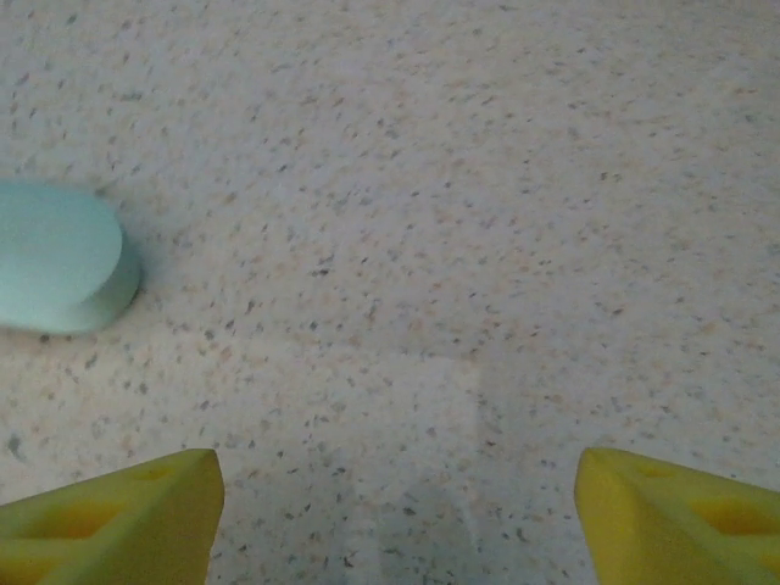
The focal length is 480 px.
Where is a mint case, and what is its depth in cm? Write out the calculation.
Position in the image: (55, 256)
Endpoints: (71, 188), (71, 333)
Size in pixels = 333 - 188 = 145 px
Physical size ~ 4.2 cm
Depth = focal length * physical size / size in pixels = 480 * 4.2 / 145 = 13.9 cm
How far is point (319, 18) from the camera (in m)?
0.22
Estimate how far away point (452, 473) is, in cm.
14.8
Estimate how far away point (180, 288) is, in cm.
15.7
